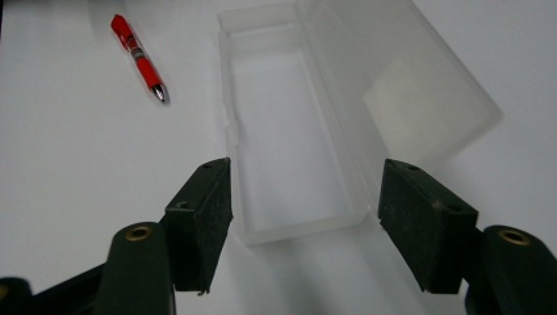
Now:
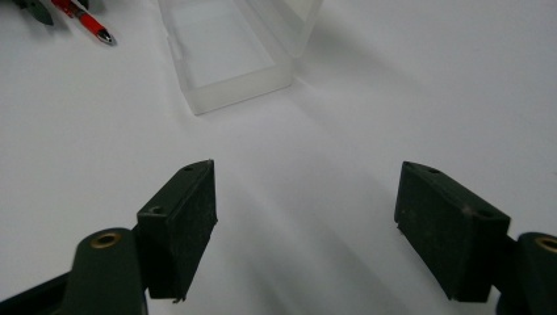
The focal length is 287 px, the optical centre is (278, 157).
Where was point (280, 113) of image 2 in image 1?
[343, 272]
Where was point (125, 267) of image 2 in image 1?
on the gripper
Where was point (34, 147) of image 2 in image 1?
[71, 245]
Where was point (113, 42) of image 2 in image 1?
[166, 100]
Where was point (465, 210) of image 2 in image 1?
on the gripper
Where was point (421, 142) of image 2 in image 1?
out of view
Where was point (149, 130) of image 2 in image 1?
hidden
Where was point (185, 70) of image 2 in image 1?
[240, 166]
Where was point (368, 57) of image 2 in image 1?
hidden
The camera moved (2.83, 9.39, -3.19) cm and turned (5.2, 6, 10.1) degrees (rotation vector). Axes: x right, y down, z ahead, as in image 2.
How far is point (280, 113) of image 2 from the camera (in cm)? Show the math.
In image 1: (343, 272)
Lens distortion: small
Corrected for the turn = (343, 272) rotated by (-5.2, -6, -10.1) degrees = (336, 289)
Parallax in y = 289 - 113 = 176 px
Pixels from centre = 289 - 157 = 132 px
Depth = (focal length * move down - pixels from centre * move ahead) / parallax = (287 * 9.39 - 132 * (-3.19)) / 176 = (2694.93 - (-421.08)) / 176 = 3116.01 / 176 = 17.7 cm
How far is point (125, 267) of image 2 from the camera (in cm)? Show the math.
In image 1: it moves with the camera, so can't triangulate
Depth by eye ~ 5.6 cm
